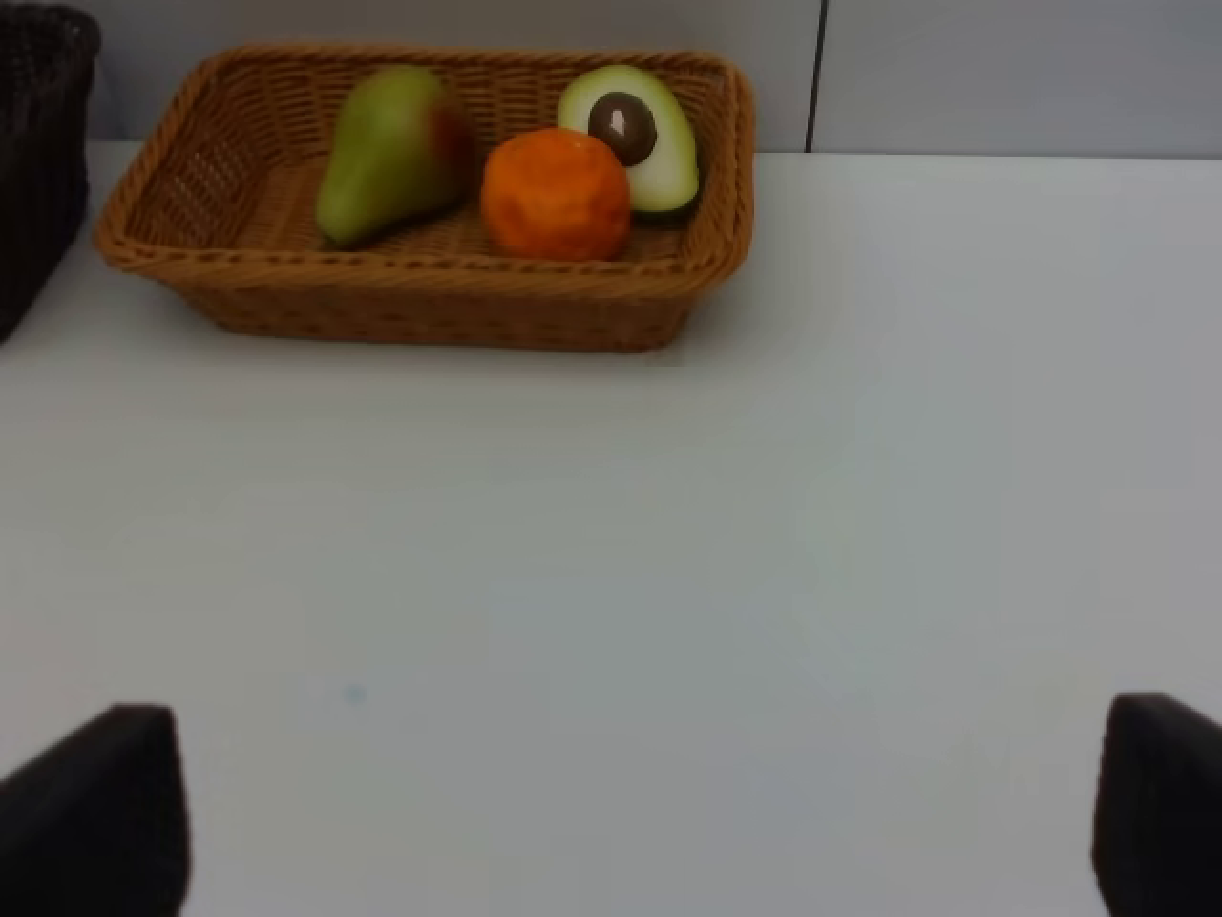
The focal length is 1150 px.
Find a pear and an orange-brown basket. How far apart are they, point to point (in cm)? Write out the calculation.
Pear: pixel (401, 163), depth ≈ 57.0 cm
Orange-brown basket: pixel (210, 214), depth ≈ 59.4 cm
Difference in the image plane ≈ 10.4 cm
Depth difference = 59.4 − 57.0 = 2.4 cm
Straight-line distance = √(difference in the image plane² + depth difference²) = √(10.4² + 2.4²) = 10.7 cm
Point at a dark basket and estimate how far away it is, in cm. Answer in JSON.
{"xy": [48, 42], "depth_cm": 59.9}
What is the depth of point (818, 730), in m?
0.419
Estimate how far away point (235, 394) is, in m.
0.551
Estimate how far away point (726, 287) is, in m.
0.593
